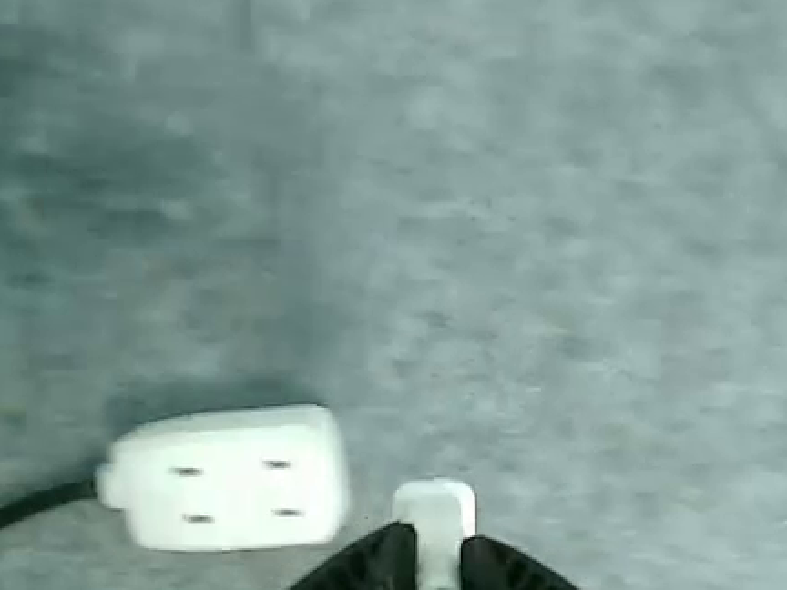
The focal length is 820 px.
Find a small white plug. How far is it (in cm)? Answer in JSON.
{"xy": [252, 476], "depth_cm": 19.4}
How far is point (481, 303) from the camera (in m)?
0.203
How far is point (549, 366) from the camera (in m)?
0.207
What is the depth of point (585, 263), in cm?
20.1
